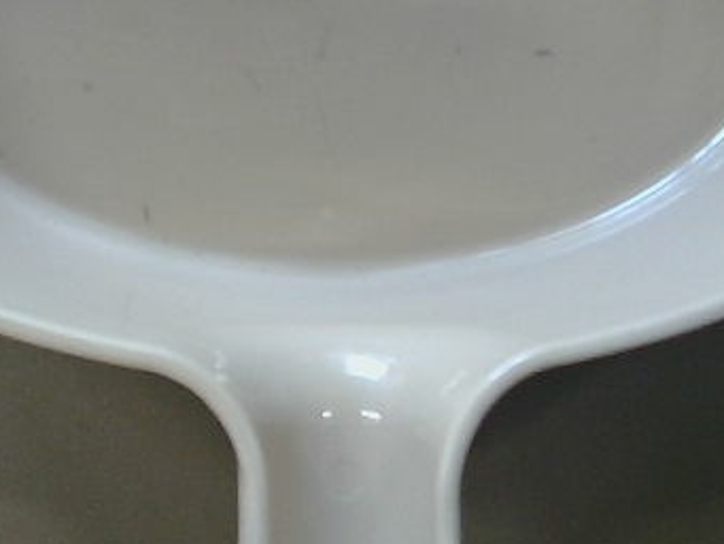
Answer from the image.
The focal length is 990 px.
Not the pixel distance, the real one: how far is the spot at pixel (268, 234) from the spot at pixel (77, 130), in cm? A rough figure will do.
4 cm
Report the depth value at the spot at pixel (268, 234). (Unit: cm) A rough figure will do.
19 cm
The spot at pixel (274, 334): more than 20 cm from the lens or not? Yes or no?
no
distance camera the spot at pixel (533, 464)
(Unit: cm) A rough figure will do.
20 cm
